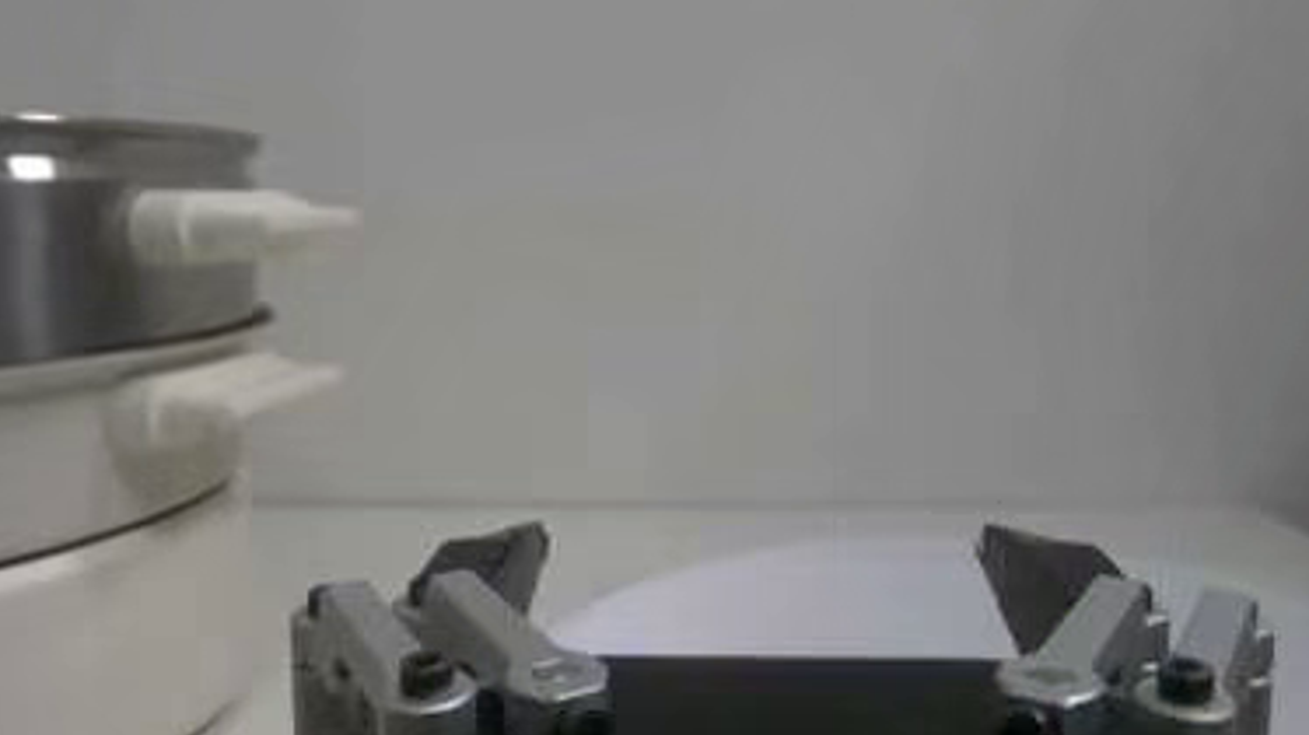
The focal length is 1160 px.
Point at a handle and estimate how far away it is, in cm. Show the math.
Location: (190, 225)
Edges: (127, 227), (355, 227)
Size in the image = 355 - 127 = 228 px
Actual size ≈ 7.7 cm
Distance from the camera = focal length * actual size / size in the image = 1160 * 7.7 / 228 = 39.2 cm
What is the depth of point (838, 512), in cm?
70.2
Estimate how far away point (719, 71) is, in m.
0.69
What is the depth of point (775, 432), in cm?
71.4
